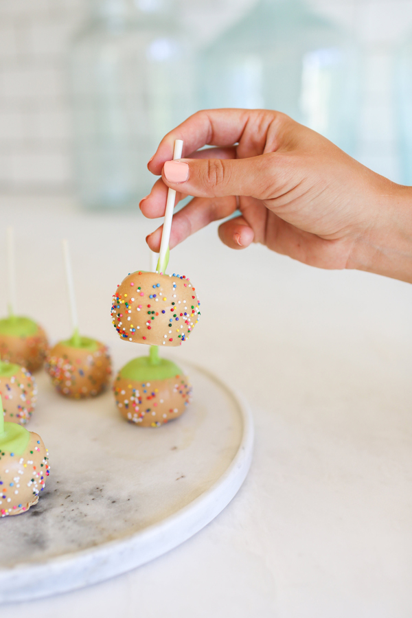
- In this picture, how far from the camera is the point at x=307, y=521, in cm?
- 38.4 cm
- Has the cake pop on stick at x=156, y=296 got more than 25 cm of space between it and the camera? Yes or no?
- yes
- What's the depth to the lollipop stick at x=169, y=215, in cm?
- 42.1 cm
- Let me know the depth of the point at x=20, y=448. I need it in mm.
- 385 mm
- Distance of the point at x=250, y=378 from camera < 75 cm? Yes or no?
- yes
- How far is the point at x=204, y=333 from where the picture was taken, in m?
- 0.606 m
